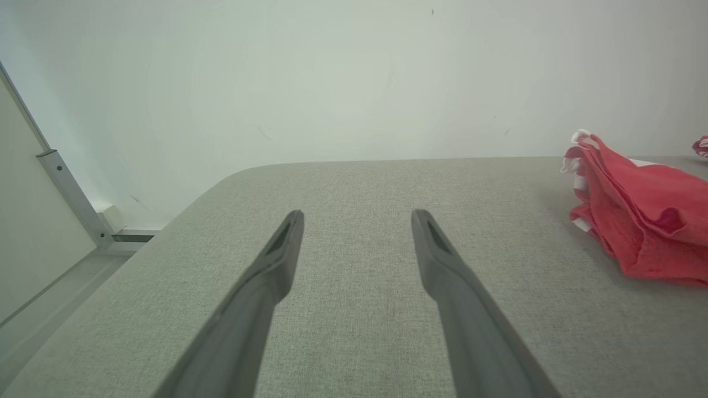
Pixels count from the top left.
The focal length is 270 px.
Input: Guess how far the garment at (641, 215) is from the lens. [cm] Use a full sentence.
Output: The garment at (641, 215) appears at a camera distance of 21 cm.
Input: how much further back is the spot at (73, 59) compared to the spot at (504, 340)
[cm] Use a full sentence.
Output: From the camera, the spot at (73, 59) is more distant than the spot at (504, 340) by 59 cm.
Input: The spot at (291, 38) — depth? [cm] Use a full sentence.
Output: The photo places the spot at (291, 38) at a depth of 58 cm.
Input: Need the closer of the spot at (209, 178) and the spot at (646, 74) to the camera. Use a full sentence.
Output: Of the spot at (209, 178) and the spot at (646, 74), the one in front from the camera's view is the spot at (646, 74).
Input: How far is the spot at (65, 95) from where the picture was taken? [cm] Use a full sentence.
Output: As far as I can tell, the spot at (65, 95) is 70 cm from the camera.
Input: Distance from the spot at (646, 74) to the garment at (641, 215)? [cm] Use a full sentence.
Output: The estimated distance from the spot at (646, 74) to the garment at (641, 215) is 59 cm.
